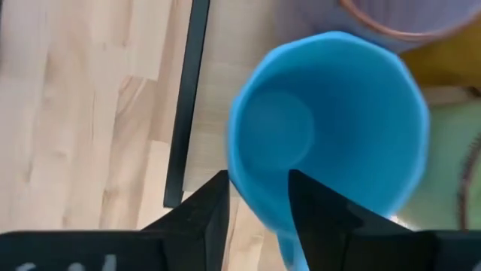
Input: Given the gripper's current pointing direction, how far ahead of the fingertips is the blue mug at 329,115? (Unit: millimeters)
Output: 51 millimeters.
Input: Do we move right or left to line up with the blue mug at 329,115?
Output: Right.
